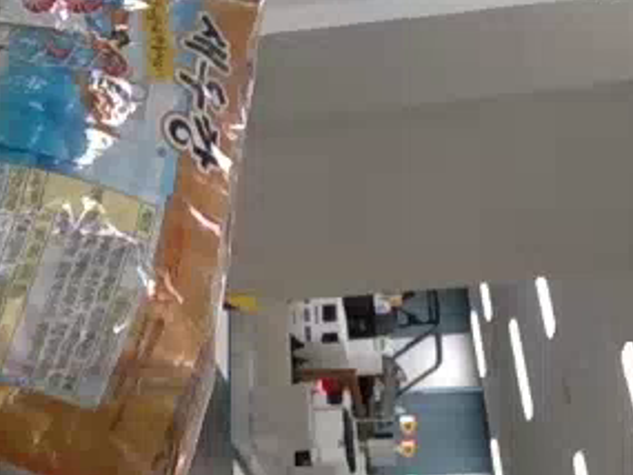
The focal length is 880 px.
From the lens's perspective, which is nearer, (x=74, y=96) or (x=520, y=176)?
(x=74, y=96)

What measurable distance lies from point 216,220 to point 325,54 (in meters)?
1.65

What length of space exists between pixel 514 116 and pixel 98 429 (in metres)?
1.70

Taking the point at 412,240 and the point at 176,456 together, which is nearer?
the point at 176,456

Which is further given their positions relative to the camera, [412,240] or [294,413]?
[294,413]

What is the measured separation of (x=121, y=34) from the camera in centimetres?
25.5

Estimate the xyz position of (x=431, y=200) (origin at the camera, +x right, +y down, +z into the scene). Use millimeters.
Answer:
(258, -86, 2053)

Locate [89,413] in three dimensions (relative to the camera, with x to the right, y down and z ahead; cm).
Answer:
(-6.1, 4.7, 23.2)

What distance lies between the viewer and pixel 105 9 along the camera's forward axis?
0.846ft

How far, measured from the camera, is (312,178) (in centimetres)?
200.4

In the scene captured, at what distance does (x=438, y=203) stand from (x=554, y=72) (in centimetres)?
41.8

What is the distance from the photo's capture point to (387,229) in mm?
2144

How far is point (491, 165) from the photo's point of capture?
195.2 centimetres

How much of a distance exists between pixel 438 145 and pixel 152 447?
5.639 feet

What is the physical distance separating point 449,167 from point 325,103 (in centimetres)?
32.3

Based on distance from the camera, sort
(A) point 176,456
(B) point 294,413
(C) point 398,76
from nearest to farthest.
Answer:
1. (A) point 176,456
2. (C) point 398,76
3. (B) point 294,413

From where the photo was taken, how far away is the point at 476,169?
1967 millimetres

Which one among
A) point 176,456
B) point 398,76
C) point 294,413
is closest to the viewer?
point 176,456

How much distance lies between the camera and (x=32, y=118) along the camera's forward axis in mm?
233

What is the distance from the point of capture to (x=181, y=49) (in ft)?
0.86

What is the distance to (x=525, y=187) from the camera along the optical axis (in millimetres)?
2010

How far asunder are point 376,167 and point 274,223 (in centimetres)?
30.6

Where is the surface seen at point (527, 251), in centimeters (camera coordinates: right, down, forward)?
(50.5, 3.2, 221.2)
